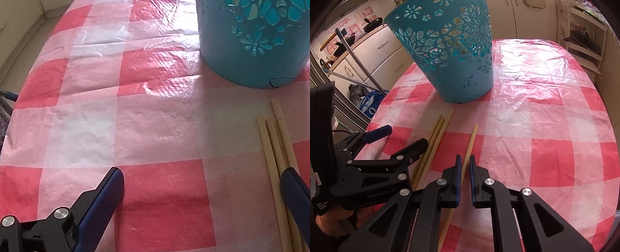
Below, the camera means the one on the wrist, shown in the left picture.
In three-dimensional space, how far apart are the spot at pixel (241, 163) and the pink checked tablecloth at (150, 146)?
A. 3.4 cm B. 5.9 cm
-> B.
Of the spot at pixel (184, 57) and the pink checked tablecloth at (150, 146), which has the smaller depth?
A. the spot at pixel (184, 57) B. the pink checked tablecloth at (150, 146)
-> B.
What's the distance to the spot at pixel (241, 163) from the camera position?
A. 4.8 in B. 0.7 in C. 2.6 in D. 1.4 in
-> A.
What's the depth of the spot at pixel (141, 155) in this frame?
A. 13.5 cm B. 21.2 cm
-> A.
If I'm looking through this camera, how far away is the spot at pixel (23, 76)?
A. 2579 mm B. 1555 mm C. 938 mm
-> C.
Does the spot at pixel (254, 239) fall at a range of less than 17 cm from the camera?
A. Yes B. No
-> A.
